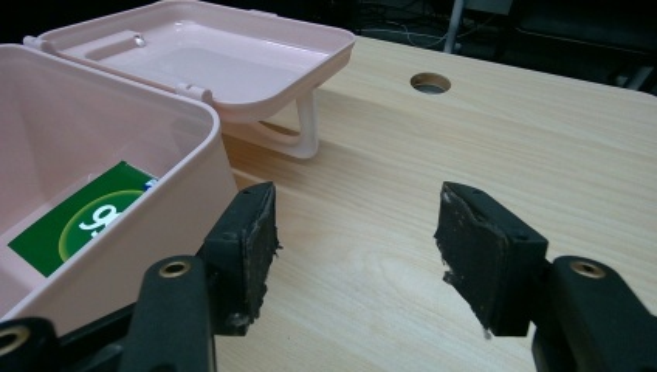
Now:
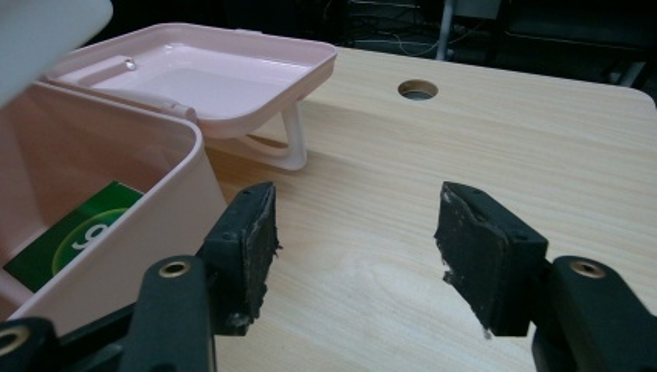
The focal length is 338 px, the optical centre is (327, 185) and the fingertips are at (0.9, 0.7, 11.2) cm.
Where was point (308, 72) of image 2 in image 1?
[326, 59]
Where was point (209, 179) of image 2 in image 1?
[224, 164]
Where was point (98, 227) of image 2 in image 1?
[106, 208]
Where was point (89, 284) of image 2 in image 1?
[102, 269]
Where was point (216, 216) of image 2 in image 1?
[222, 208]
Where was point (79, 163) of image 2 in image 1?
[85, 140]
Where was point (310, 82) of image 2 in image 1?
[327, 70]
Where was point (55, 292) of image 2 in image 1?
[65, 278]
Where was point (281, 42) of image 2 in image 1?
[297, 26]
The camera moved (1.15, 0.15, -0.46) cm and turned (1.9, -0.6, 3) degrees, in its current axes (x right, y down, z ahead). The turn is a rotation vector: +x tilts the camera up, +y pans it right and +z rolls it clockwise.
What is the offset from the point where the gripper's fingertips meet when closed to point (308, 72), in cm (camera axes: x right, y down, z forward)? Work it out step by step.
Match in image 1: (326, 59)
Lens distortion: small
Without the rotation = (326, 59) rotated by (-1.9, 0.6, -3) degrees = (323, 72)
Parallax in x = 323 - 308 = 15 px
Pixels from centre = 323 - 327 = -4 px
Depth = (focal length · move right - pixels from centre · move ahead) / parallax = (338 · 1.15 - (-4) · (-0.46)) / 15 = (388.7 - 1.84) / 15 = 386.86 / 15 = 25.8 cm
Right of the camera = (x - centre x) · depth / focal length = (308 - 327) · 25.8 / 338 = -1.5 cm
Down from the camera = (y - centre y) · depth / focal length = (72 - 185) · 25.8 / 338 = -8.6 cm
Offset = (right, down, depth) - fingertips = (-1.5, -8.6, 25.8) - (0.9, 0.7, 11.2) = (-2.4, -9.3, 14.6) cm
Between the fingers? no
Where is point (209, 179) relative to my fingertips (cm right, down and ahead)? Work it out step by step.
Match in image 1: (224, 164)
Lens distortion: small
Without the rotation = (224, 164) rotated by (-1.9, 0.6, -3) degrees = (227, 181)
Parallax in x = 227 - 209 = 18 px
Pixels from centre = 227 - 327 = -100 px
Depth = (focal length · move right - pixels from centre · move ahead) / parallax = (338 · 1.15 - (-100) · (-0.46)) / 18 = (388.7 - 46) / 18 = 342.7 / 18 = 19.0 cm
Right of the camera = (x - centre x) · depth / focal length = (209 - 327) · 19.0 / 338 = -6.6 cm
Down from the camera = (y - centre y) · depth / focal length = (179 - 185) · 19.0 / 338 = -0.3 cm
Offset = (right, down, depth) - fingertips = (-6.6, -0.3, 19.0) - (0.9, 0.7, 11.2) = (-7.5, -1.0, 7.8) cm
Between the fingers? no
